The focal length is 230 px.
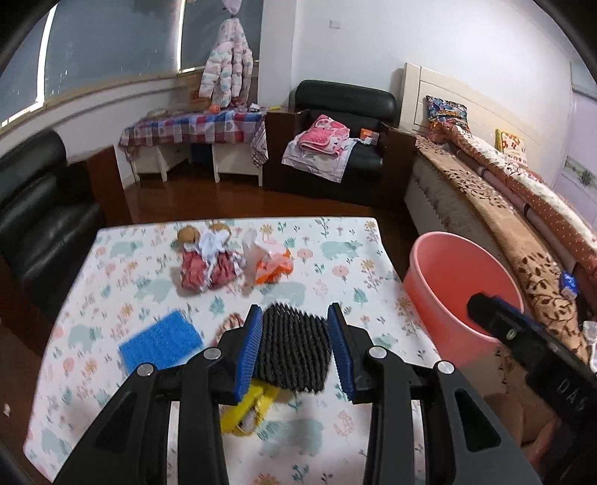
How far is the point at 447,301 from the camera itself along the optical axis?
0.386 metres

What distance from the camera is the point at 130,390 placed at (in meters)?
0.051

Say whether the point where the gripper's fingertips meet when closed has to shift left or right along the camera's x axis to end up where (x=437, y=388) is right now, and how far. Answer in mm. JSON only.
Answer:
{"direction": "right", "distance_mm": 48}

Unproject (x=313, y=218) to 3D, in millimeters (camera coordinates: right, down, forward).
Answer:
(28, -57, 384)

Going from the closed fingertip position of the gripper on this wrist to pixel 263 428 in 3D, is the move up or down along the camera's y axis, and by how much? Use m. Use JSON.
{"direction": "down", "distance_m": 0.118}

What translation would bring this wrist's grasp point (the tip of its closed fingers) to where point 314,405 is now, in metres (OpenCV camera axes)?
(0.017, 0.105, 0.047)

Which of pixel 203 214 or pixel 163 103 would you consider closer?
pixel 203 214

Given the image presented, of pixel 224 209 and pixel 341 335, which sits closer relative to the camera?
pixel 341 335

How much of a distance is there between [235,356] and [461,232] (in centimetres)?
87.3

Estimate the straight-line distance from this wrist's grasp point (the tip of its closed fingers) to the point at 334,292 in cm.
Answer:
16.3

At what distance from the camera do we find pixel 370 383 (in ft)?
0.218

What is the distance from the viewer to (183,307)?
248 mm

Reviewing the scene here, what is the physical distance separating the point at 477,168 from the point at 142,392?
4.497 ft

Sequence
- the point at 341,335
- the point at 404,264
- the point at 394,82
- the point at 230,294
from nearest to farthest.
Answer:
the point at 341,335 < the point at 230,294 < the point at 404,264 < the point at 394,82

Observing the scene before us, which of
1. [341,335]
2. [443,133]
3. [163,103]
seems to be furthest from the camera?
[163,103]

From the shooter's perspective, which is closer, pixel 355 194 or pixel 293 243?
pixel 293 243

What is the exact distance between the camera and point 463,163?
959 millimetres

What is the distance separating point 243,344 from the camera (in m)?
0.087

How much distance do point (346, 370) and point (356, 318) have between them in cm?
19.2

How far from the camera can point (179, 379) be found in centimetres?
6.6

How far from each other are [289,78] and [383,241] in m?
1.498

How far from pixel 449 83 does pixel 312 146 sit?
1.376m

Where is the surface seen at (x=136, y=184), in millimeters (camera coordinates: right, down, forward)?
(-1427, -606, 1630)

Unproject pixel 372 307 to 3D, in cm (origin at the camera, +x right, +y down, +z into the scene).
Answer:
(9.4, 6.7, 26.9)

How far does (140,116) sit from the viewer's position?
1441mm

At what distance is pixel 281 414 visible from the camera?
169 mm

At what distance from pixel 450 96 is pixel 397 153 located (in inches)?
37.37
